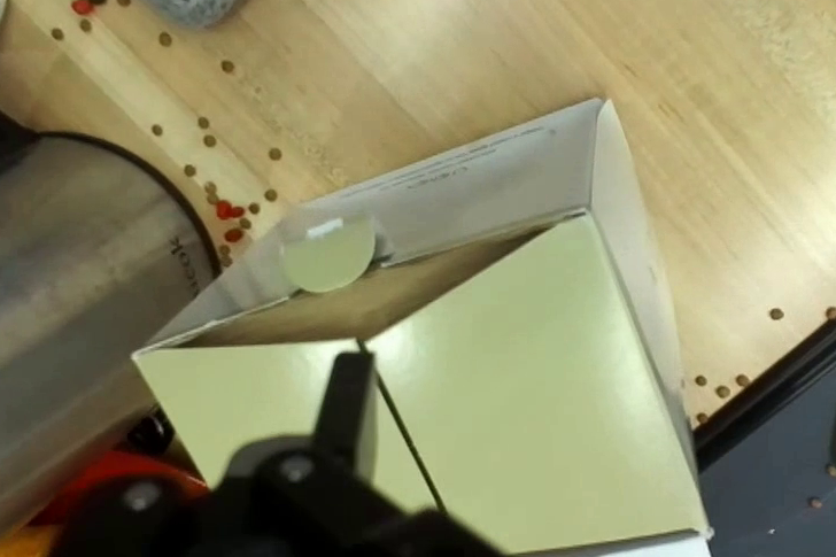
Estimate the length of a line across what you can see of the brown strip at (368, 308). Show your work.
Physical size ≈ 1.7 cm
Opposite edges: (359, 281), (377, 334)
Size in pixels = √((377 − 359)² + (334 − 281)²) = 56 px
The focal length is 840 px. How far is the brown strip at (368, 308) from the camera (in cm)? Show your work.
Depth = focal length × physical size ÷ size in pixels = 840 × 1.7 ÷ 56 = 25.5 cm
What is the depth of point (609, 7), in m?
0.344
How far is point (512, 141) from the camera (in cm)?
34.1
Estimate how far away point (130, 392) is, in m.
0.390
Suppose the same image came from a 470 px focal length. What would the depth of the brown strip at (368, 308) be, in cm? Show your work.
Depth = focal length × physical size ÷ size in pixels = 470 × 1.7 ÷ 56 = 14.3 cm
